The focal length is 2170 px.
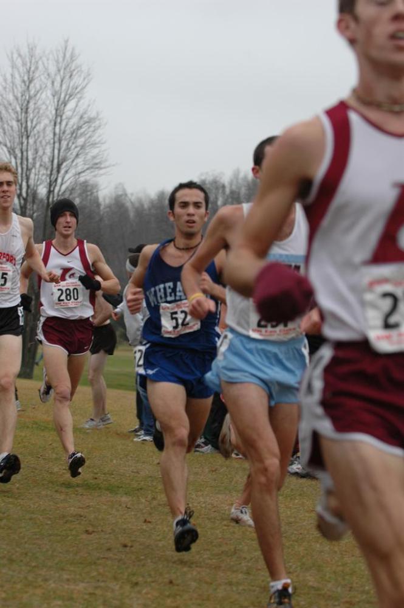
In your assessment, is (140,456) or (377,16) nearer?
(377,16)

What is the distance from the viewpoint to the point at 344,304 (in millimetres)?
6625

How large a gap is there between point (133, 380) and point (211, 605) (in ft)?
203

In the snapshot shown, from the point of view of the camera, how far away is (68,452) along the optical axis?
1919 centimetres

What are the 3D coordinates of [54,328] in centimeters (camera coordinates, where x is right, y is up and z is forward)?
(-139, -23, 2041)

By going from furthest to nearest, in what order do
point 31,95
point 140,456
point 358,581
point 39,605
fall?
1. point 31,95
2. point 140,456
3. point 358,581
4. point 39,605

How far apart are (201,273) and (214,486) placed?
805cm

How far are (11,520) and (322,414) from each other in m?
9.07

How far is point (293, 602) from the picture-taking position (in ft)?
37.5

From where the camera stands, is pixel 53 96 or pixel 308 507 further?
pixel 53 96

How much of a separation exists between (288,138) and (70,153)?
2522 inches

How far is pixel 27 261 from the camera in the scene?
20016 millimetres

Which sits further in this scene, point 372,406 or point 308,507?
point 308,507

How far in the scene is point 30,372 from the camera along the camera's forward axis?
67.7 metres

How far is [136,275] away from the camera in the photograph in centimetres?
1523

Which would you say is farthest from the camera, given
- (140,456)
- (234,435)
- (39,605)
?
(140,456)

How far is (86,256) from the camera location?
21.4 metres

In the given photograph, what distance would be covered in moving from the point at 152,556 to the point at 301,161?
724cm

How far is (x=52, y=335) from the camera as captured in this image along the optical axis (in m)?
20.2

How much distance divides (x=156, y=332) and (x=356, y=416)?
8.27 metres

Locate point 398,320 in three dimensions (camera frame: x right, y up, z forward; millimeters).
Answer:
(596, -49, 6559)

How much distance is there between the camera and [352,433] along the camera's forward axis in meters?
6.43

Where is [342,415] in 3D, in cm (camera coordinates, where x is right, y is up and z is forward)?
(42, -34, 652)
